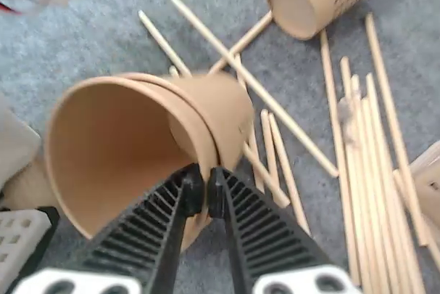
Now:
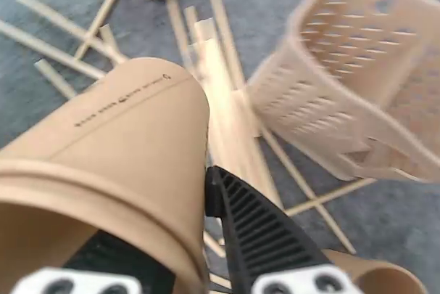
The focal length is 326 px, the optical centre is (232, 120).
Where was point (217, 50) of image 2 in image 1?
[374, 113]
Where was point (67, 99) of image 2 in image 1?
hidden
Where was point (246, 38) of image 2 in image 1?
[410, 111]
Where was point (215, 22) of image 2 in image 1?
[375, 83]
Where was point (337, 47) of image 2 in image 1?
out of view
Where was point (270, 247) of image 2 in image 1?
on the gripper
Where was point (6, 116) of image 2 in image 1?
hidden
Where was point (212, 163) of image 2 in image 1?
[348, 266]
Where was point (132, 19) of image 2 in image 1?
[275, 55]
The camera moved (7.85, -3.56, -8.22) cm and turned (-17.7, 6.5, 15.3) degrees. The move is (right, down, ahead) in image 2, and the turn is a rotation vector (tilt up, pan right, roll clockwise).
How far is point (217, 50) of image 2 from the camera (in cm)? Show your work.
Match in image 1: (374, 113)
Lens distortion: small
Corrected for the turn = (374, 113) rotated by (17.7, -6.5, -15.3) degrees = (320, -23)
Parallax in x = 320 − 217 = 103 px
Pixels from centre = 320 − 232 = 88 px
Depth = (focal length × move right − pixels from centre × move ahead) ÷ parallax = (326 × 7.85 − 88 × (-8.22)) ÷ 103 = (2559.1 − (-723.36)) ÷ 103 = 3282.46 ÷ 103 = 31.9 cm
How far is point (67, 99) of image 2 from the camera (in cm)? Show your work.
Match in image 1: hidden, so can't triangulate
Depth by eye ≈ 30.1 cm
